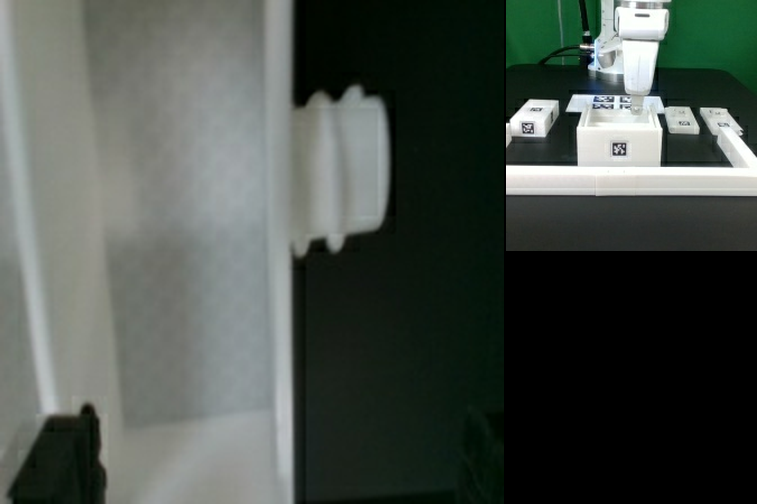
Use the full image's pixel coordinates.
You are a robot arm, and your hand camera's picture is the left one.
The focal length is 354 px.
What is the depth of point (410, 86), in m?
0.123
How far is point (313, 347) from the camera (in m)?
0.139
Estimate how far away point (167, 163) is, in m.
0.124
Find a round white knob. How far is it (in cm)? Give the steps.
Position in the image: (338, 163)
Edge pixels: (291, 171), (390, 171)
Size in pixels = 390 − 291 = 99 px
Actual size ≈ 2.7 cm
Distance = focal length × actual size / size in pixels = 354 × 2.7 / 99 = 9.7 cm
